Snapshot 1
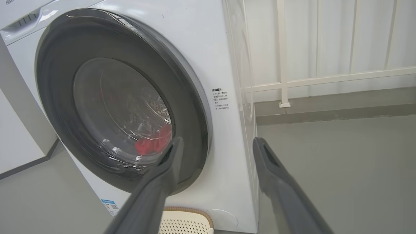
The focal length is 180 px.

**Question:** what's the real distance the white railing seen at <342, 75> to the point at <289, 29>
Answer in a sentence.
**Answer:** The segment joining the white railing seen at <342, 75> and the point at <289, 29> has a length of 408 millimetres.

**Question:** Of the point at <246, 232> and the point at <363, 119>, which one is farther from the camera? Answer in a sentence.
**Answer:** Between the point at <246, 232> and the point at <363, 119>, the one that lies farther from the camera is the point at <363, 119>.

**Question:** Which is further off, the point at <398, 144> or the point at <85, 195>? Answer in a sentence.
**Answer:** Of the point at <398, 144> and the point at <85, 195>, the more remote from the camera is the point at <85, 195>.

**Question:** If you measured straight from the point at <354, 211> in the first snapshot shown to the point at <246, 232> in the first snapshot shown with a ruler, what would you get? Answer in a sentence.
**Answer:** The distance separating the point at <354, 211> in the first snapshot shown and the point at <246, 232> in the first snapshot shown is roughly 354 millimetres.

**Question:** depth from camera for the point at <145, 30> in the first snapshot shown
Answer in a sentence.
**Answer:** The point at <145, 30> in the first snapshot shown has a depth from the camera of 302 millimetres.

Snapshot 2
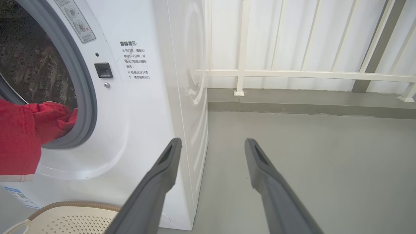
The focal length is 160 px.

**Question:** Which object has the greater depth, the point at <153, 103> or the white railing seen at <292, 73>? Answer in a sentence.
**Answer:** Given the point at <153, 103> and the white railing seen at <292, 73>, the farther one from the lens is the white railing seen at <292, 73>.

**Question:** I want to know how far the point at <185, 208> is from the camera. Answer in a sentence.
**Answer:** The camera is separated from the point at <185, 208> by 356 millimetres.

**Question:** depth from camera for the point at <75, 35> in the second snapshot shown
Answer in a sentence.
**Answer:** The z-distance from the camera to the point at <75, 35> in the second snapshot shown is 204 millimetres.

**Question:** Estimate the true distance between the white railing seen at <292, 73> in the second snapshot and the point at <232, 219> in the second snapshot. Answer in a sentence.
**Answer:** The direct distance between the white railing seen at <292, 73> in the second snapshot and the point at <232, 219> in the second snapshot works out to 868 millimetres.

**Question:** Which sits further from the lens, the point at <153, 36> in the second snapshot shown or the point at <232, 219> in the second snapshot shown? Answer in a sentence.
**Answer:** Between the point at <232, 219> in the second snapshot shown and the point at <153, 36> in the second snapshot shown, the one lying at greater depth is the point at <232, 219> in the second snapshot shown.

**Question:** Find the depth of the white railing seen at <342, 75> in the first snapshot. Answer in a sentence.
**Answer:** The camera sees the white railing seen at <342, 75> in the first snapshot at a depth of 980 millimetres.

